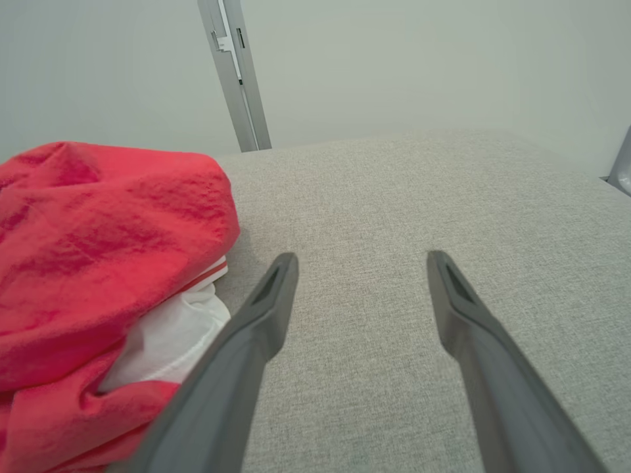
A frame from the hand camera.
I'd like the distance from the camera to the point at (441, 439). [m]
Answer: The depth is 0.155 metres.
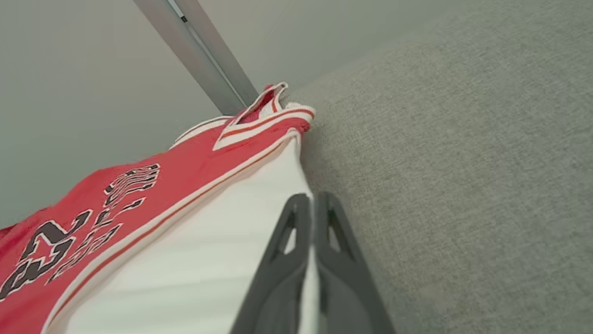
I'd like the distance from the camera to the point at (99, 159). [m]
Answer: The depth is 0.644 metres.
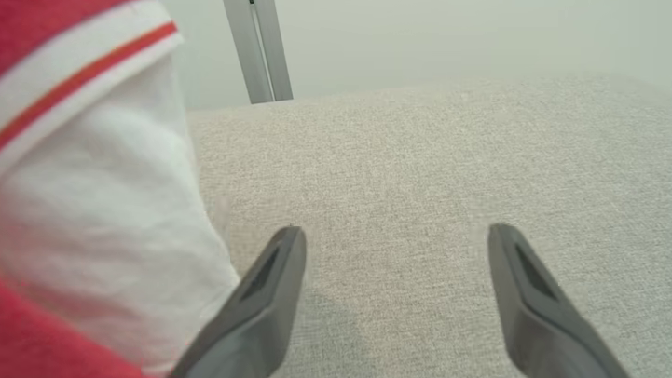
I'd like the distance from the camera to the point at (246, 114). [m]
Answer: The depth is 0.444 metres.
